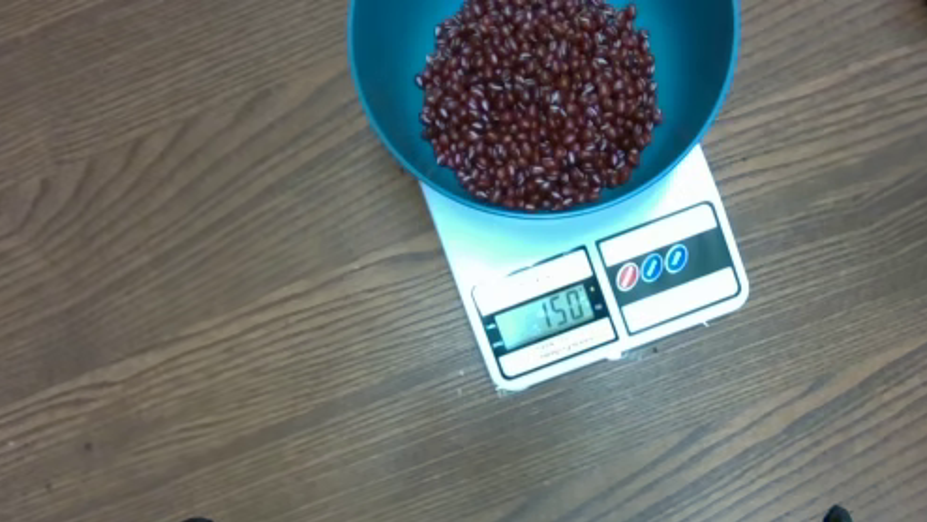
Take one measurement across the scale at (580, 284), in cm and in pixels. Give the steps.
Physical span: about 15.3 cm
Edge pixels: (458, 292), (722, 206)
Span in pixels = sqrt((722 - 458)^2 + (292 - 206)^2) = 278 px
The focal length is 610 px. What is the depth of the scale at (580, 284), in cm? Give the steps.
Distance from the camera = focal length * physical span / span in pixels = 610 * 15.3 / 278 = 33.6 cm
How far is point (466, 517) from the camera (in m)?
0.353
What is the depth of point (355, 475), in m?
0.355
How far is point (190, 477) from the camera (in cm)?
35.7
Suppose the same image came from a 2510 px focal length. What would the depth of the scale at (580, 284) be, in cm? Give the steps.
Distance from the camera = focal length * physical span / span in pixels = 2510 * 15.3 / 278 = 138.1 cm
